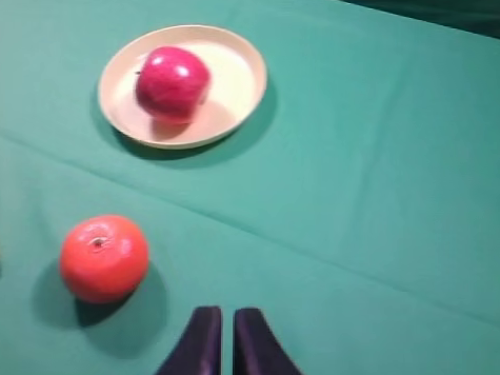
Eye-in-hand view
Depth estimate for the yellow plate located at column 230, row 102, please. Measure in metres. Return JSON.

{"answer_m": 0.577}

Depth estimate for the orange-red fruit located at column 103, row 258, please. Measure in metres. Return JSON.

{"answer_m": 0.417}

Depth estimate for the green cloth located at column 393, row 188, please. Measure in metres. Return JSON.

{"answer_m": 0.507}

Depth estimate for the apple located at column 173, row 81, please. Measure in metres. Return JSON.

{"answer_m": 0.503}

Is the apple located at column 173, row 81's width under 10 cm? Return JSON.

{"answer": true}

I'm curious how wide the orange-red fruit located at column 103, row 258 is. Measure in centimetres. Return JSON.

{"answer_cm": 7.1}

